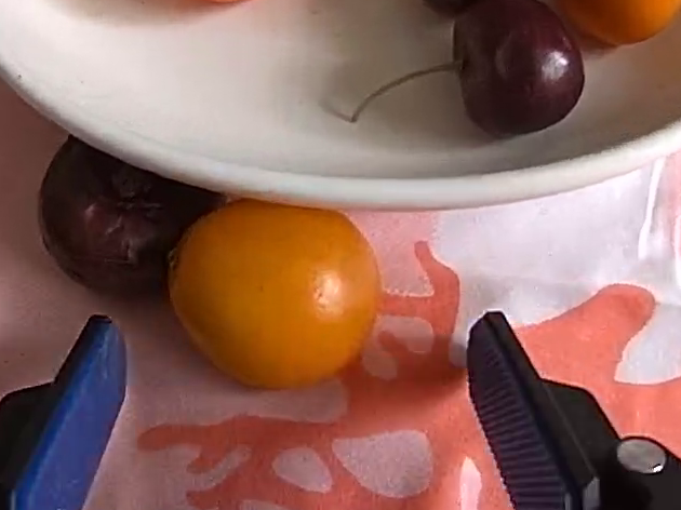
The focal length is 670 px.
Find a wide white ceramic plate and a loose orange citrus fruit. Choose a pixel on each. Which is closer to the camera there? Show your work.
Wide white ceramic plate: at (201, 91), depth ≈ 15.7 cm
Loose orange citrus fruit: at (275, 293), depth ≈ 11.1 cm
Compare the depths: 11.1 < 15.7
Answer: loose orange citrus fruit
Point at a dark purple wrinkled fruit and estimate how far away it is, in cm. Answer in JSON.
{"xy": [105, 231], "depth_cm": 12.9}
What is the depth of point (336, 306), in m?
0.113
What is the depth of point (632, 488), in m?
0.068
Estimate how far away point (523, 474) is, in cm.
8.6
